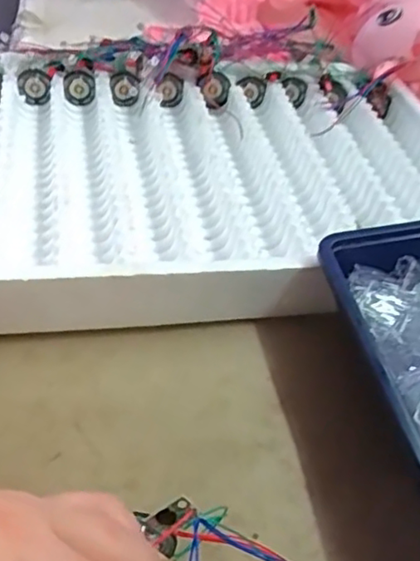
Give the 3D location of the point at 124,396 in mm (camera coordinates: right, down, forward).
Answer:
(-41, 56, 294)

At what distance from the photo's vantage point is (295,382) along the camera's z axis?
1.010 ft

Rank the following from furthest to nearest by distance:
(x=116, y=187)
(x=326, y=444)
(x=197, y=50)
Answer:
1. (x=197, y=50)
2. (x=116, y=187)
3. (x=326, y=444)

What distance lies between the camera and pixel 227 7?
0.626 metres

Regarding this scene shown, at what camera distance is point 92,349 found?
0.316m

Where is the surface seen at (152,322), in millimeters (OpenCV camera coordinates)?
(-30, 22, 323)

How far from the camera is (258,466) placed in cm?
27.4

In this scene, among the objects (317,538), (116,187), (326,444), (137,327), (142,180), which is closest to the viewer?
(317,538)

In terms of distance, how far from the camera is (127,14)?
0.683 meters

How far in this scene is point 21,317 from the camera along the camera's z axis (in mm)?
304

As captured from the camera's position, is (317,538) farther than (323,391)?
No

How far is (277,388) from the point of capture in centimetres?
30.8

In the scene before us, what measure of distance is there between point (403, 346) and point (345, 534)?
3.39 inches

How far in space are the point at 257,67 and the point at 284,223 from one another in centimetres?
18.5

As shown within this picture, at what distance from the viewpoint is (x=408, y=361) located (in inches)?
10.53

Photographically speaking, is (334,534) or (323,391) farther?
(323,391)

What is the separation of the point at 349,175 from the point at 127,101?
185 mm

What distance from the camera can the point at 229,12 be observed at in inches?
24.84

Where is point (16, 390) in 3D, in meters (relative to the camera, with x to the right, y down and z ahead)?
(-0.093, 0.053, 0.294)

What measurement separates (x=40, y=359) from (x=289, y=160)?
23.0cm

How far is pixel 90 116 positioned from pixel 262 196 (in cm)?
15.6

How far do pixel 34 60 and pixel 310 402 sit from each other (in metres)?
0.325

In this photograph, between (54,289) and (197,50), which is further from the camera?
(197,50)
